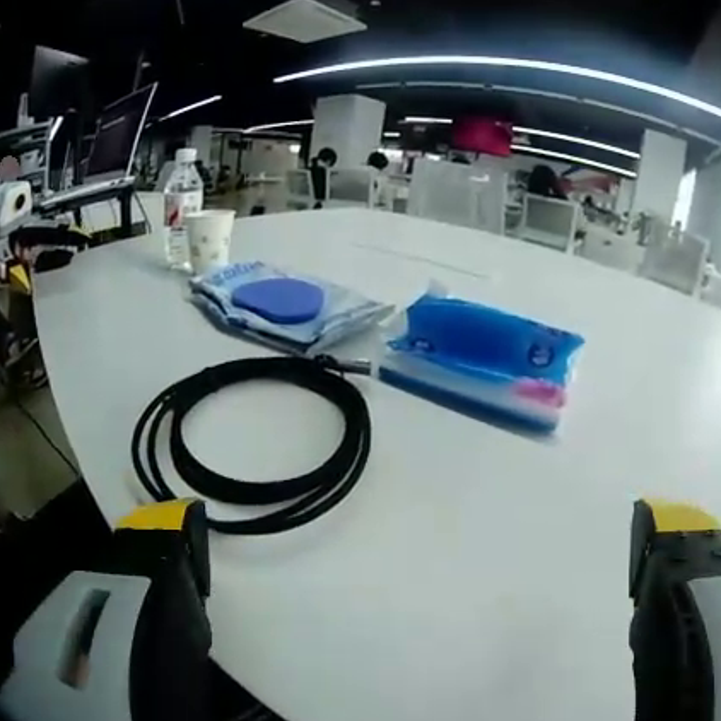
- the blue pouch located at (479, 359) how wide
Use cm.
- 7.5 cm
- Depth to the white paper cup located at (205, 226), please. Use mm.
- 392 mm
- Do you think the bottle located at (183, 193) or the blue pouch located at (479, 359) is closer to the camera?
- the blue pouch
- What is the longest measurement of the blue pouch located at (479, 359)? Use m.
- 0.126 m
